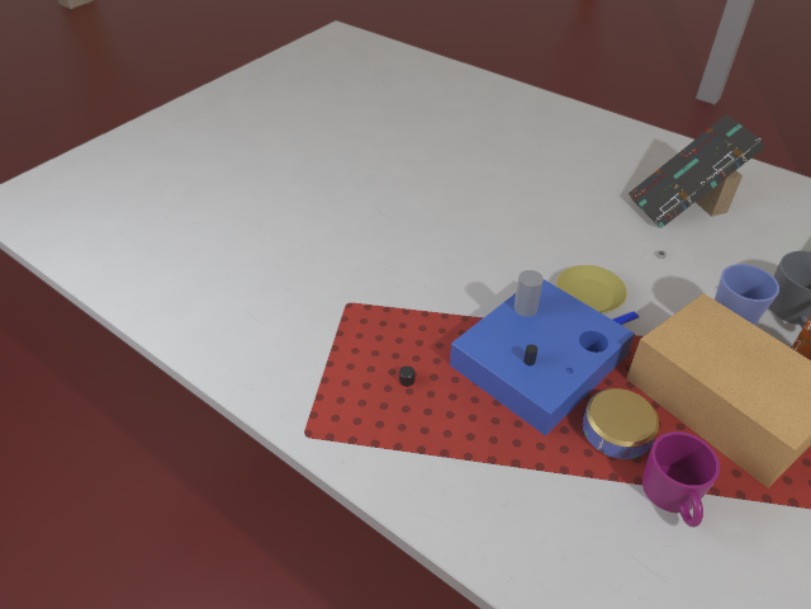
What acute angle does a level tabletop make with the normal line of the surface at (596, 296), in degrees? 90
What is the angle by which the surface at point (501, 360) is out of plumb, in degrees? 90
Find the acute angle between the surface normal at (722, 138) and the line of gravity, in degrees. 37
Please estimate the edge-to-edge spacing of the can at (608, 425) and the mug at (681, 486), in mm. 12
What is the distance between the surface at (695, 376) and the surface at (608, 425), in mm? 115
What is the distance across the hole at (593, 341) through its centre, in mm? 38
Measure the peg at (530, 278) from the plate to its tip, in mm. 56
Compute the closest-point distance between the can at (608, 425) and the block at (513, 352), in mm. 15
